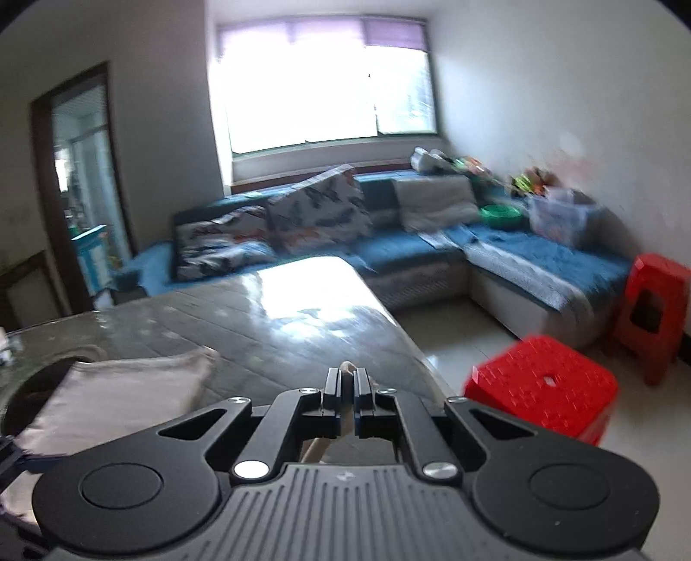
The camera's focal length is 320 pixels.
Input: Next: the blue sofa seen at (540, 263) or point (423, 164), which is closer to the camera?
Output: The blue sofa seen at (540, 263).
Input: Next: point (606, 208) or point (385, 73), which is closer to the camera?
Output: Point (606, 208).
Input: Next: point (264, 106) or point (112, 432), which is closer to the camera?
Output: Point (112, 432).
Input: Next: point (515, 319) or point (267, 40), which is closer to the camera?
Output: Point (515, 319).
